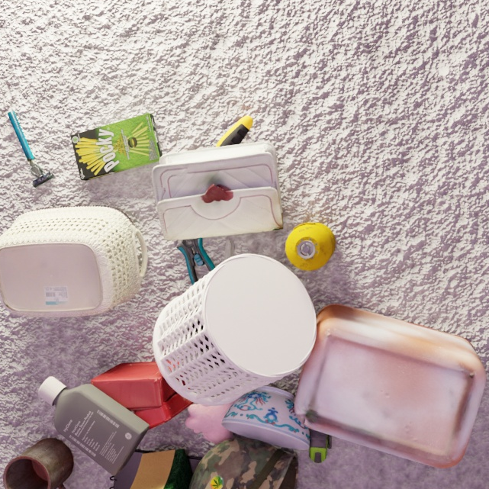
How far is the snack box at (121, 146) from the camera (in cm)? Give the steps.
Edge pixels: (75, 157), (157, 134)
Actual span ≈ 14.7 cm
Span in pixels = sqrt((157 - 75)^2 + (157 - 134)^2) = 85 px
Focal length ≈ 700 px
Depth = focal length * actual span / span in pixels = 700 * 14.7 / 85 = 121.1 cm
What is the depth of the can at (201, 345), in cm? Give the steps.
Edge pixels: (198, 305), (198, 390)
Actual span ≈ 14.2 cm
Span in pixels = 390 - 305 = 85 px
Depth = focal length * actual span / span in pixels = 700 * 14.2 / 85 = 116.9 cm
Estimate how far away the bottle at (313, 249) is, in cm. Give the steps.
Edge pixels: (284, 246), (335, 246)
Actual span ≈ 7.8 cm
Span in pixels = 335 - 284 = 51 px
Depth = focal length * actual span / span in pixels = 700 * 7.8 / 51 = 107.1 cm
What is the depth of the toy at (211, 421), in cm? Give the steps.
Edge pixels: (187, 408), (229, 408)
Actual span ≈ 7.1 cm
Span in pixels = 229 - 187 = 42 px
Depth = focal length * actual span / span in pixels = 700 * 7.1 / 42 = 118.3 cm
